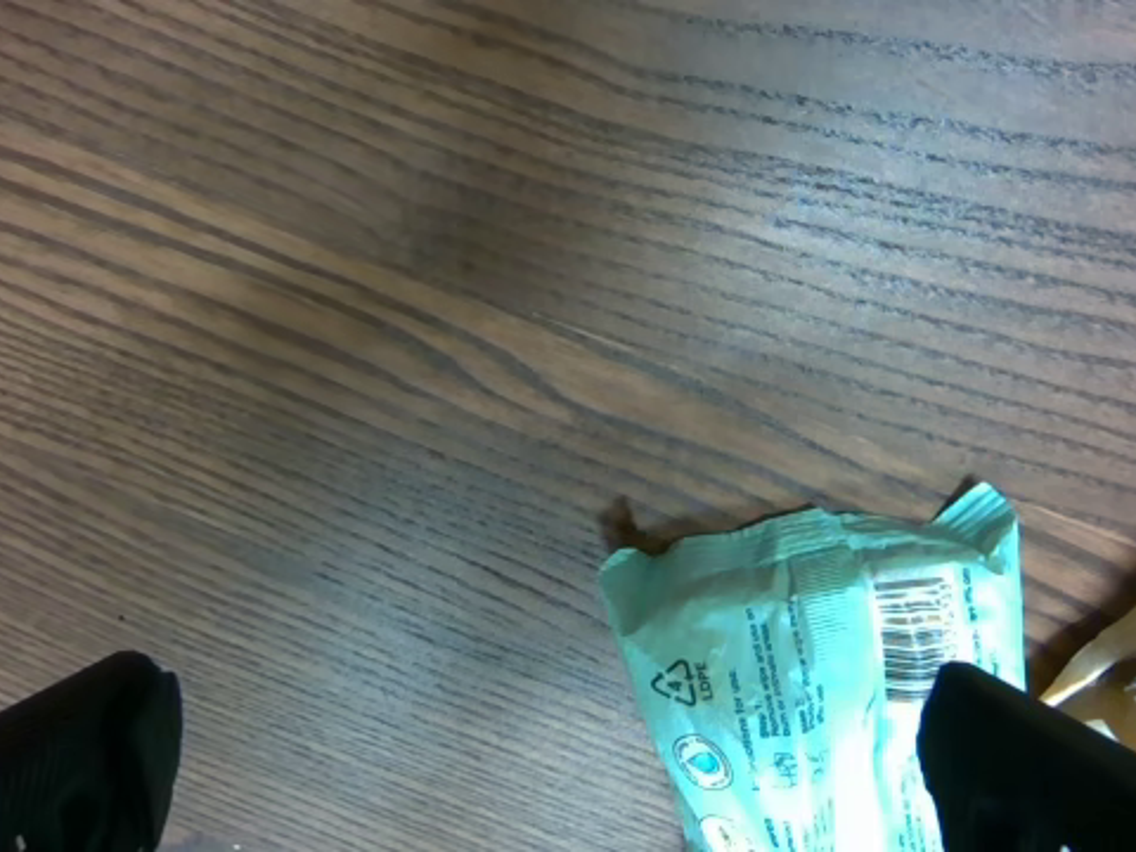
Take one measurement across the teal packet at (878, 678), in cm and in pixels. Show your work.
Real span ≈ 7.3 cm
Opposite edges: (641, 712), (1021, 658)
Apparent span = sqrt((1021 - 641)^2 + (712 - 658)^2) = 384 px
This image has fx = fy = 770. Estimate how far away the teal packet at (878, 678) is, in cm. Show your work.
Depth = focal length * real span / apparent span = 770 * 7.3 / 384 = 14.6 cm
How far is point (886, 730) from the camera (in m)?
0.146
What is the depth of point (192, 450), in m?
0.174
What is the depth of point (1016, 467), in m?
0.153
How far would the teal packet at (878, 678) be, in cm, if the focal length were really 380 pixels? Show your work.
Depth = focal length * real span / apparent span = 380 * 7.3 / 384 = 7.2 cm
